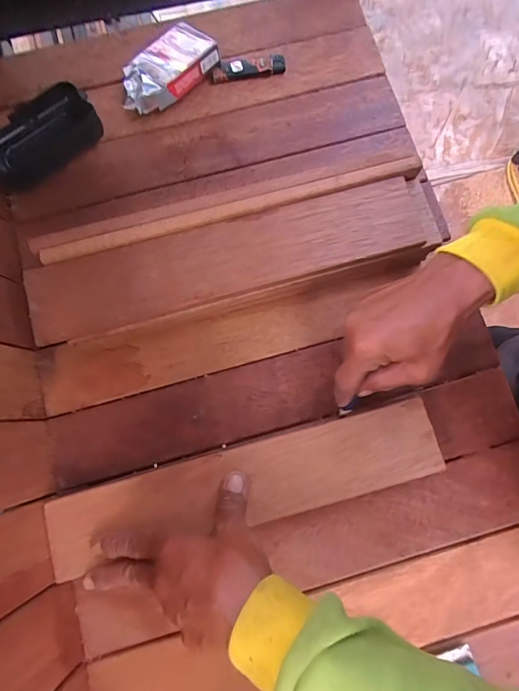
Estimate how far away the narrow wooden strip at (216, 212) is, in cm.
34.8
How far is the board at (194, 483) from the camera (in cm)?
34.4
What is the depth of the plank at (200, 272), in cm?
34.6
